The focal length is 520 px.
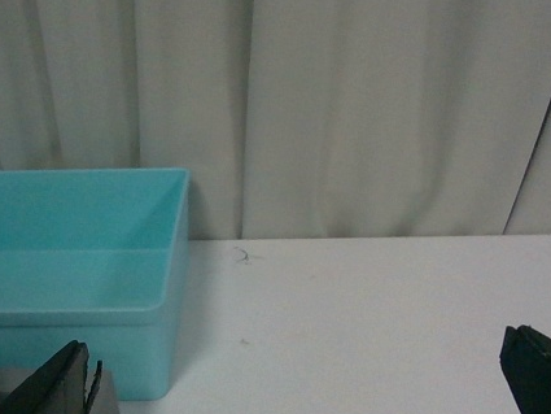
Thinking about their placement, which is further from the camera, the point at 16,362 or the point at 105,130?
the point at 105,130

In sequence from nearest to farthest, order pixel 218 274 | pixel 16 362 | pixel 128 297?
1. pixel 16 362
2. pixel 128 297
3. pixel 218 274

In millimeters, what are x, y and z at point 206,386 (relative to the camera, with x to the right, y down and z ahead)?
(-58, 150, 423)

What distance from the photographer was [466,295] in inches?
21.51

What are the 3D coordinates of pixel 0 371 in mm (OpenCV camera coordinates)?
(-206, 124, 366)

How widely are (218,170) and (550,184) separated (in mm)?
379

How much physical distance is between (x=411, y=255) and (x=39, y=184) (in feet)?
1.394

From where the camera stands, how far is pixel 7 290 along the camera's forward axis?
20.34 inches

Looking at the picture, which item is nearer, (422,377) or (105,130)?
(422,377)

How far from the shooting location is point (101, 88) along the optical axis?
50.6 centimetres

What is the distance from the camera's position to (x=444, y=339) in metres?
0.489

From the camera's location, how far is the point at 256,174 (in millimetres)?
575

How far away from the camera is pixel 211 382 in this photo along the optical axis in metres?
0.426

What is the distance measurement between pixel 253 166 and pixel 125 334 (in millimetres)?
264

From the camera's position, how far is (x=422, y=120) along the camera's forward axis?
1.865ft

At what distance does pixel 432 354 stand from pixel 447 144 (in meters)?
0.234

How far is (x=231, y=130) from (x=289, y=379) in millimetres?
262

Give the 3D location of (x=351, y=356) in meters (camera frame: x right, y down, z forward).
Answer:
(0.068, 0.134, 0.463)

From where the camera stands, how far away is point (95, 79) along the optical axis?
0.500 metres

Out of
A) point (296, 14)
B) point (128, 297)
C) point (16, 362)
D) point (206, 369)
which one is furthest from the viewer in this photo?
point (128, 297)

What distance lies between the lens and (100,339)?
0.359m

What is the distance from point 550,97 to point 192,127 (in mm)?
372

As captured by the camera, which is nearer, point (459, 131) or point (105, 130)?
point (105, 130)
